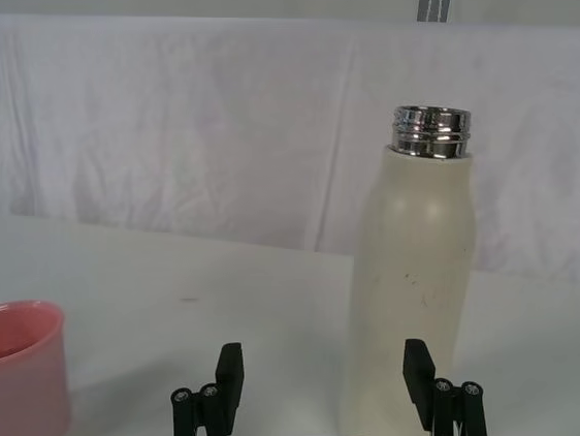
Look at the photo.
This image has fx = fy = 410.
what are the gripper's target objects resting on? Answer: a white surface
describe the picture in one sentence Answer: Two black gripper fingers are in front of an open cream bottle and a pink cup on a white surface, with a white cloth behind.
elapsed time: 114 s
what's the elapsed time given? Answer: 114 s
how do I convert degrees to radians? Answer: Multiply the degrees by pi and divide by 180.
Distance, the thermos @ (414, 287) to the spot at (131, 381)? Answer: ~24.4 centimetres
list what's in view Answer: A pink cup, a cream bottle with a metal neck, black gripper fingers, a white surface and a white cloth.
